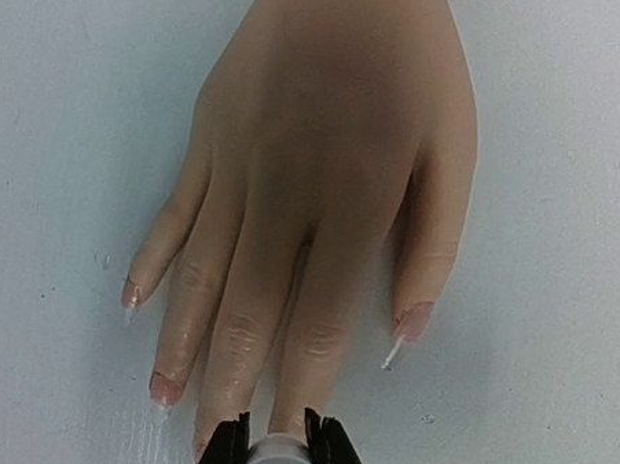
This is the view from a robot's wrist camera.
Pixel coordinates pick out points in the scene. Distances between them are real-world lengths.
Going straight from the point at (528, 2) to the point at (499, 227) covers 0.09 meters.
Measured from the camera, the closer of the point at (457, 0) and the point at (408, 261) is the point at (408, 261).
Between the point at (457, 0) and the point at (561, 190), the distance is 0.08 meters.
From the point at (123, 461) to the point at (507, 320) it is 0.14 meters.
